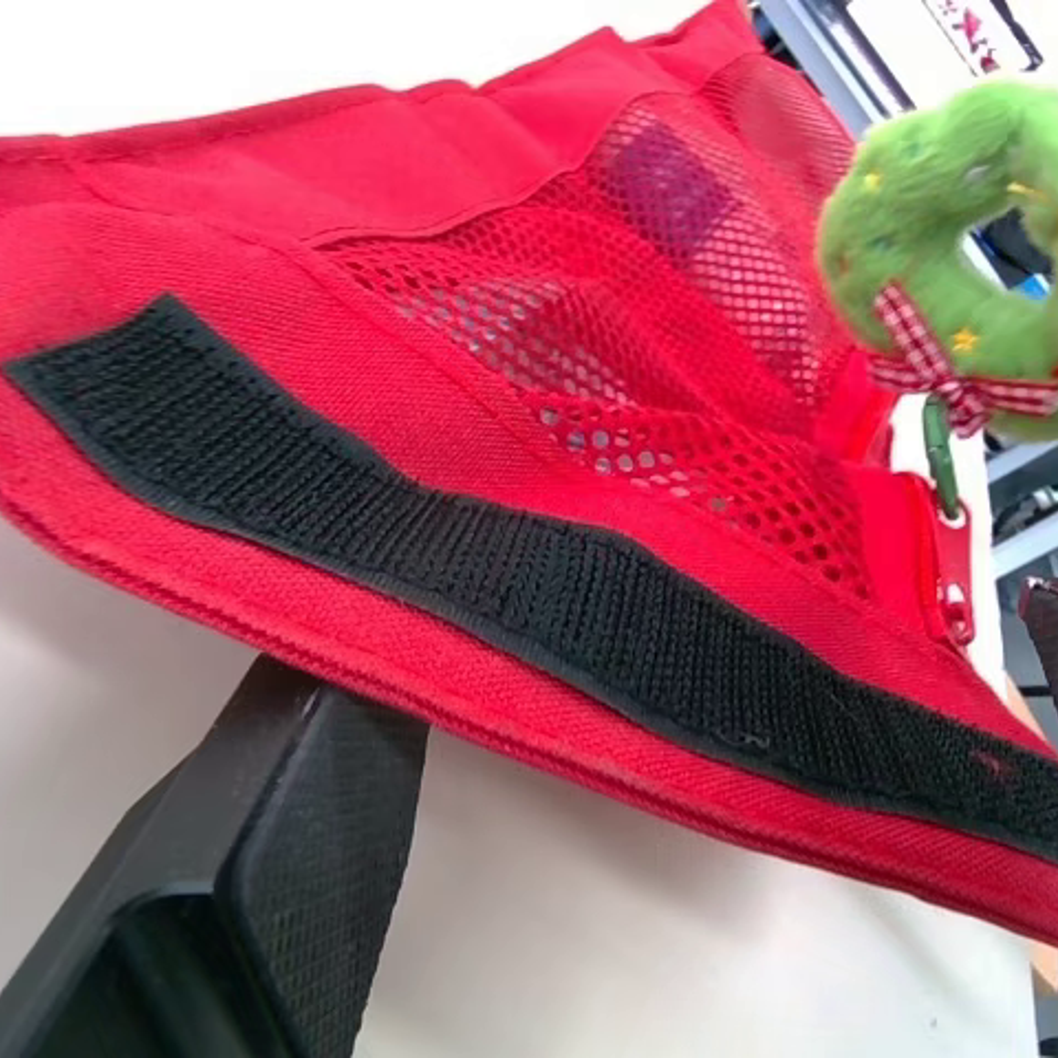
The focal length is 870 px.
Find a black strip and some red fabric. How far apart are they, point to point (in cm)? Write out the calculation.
Black strip: pixel (157, 397), depth ≈ 8.2 cm
Red fabric: pixel (353, 232), depth ≈ 12.6 cm
Offset in the image plane ≈ 3.2 cm
Depth offset = 12.6 − 8.2 = 4.4 cm
Straight-line distance = √(offset in the image plane² + depth offset²) = √(3.2² + 4.4²) = 5.4 cm
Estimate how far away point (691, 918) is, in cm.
14.3
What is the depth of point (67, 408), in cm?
7.5
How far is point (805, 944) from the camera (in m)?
0.16
